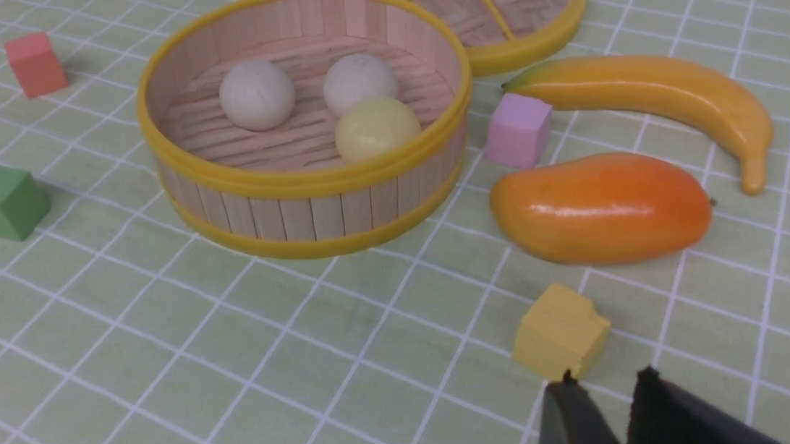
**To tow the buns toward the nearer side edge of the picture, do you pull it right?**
no

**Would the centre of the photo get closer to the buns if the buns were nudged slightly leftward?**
no

